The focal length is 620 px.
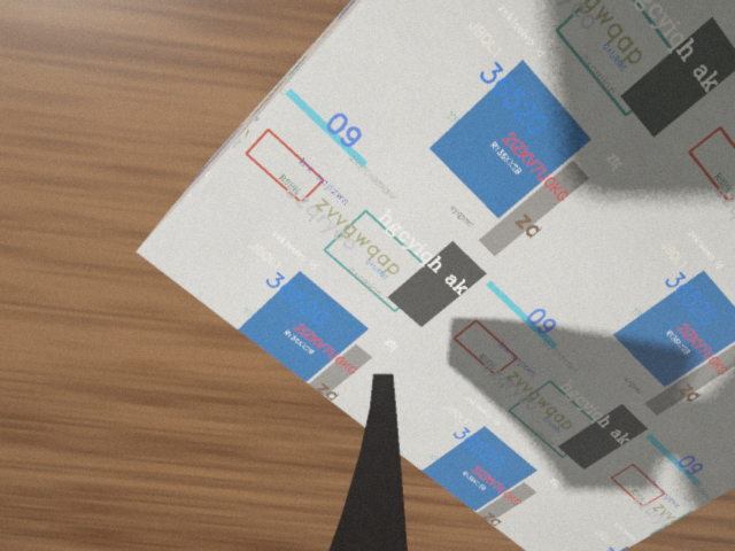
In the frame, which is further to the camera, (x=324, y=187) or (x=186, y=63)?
(x=186, y=63)

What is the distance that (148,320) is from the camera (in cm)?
19.0

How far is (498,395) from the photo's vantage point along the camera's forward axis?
127 mm

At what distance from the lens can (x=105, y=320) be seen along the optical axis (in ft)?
0.62

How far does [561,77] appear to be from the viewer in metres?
0.10

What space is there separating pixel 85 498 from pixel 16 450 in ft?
0.10

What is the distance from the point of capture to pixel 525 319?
11.9cm

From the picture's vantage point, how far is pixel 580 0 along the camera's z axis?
0.09 meters

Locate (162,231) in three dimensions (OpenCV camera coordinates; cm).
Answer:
(-3.7, -0.8, 11.1)

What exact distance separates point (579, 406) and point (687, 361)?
0.075 feet

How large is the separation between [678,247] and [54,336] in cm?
17.6

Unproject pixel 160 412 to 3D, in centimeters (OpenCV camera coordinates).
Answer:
(-7.0, 4.6, 20.7)

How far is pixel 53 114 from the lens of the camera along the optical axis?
0.528 feet

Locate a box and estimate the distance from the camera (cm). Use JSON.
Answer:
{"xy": [498, 249], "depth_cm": 11.2}

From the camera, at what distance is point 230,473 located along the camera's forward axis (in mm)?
220

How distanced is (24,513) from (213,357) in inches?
4.19

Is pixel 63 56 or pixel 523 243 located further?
pixel 63 56
